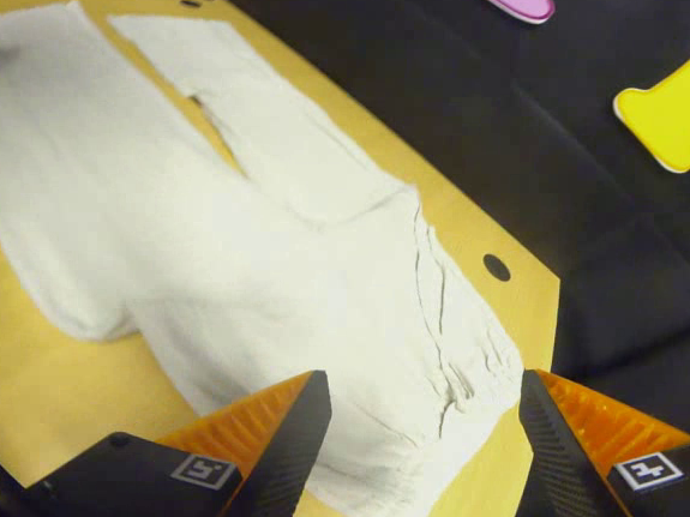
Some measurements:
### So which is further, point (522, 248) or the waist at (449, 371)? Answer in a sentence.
Comparing point (522, 248) with the waist at (449, 371), the object at greater depth is point (522, 248).

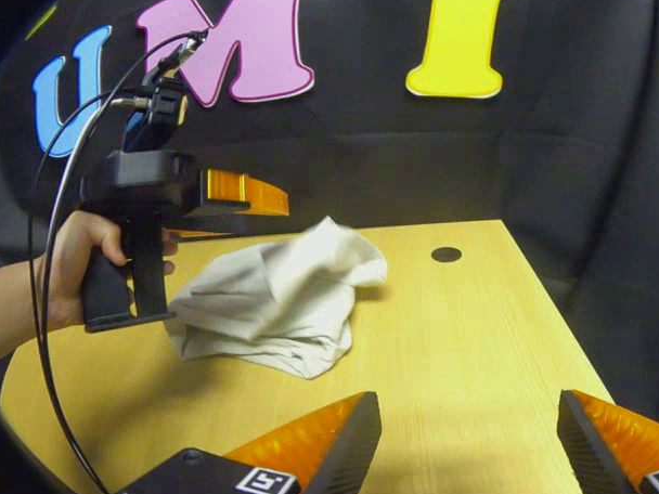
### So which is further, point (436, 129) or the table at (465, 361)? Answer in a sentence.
Comparing point (436, 129) with the table at (465, 361), the object at greater depth is point (436, 129).

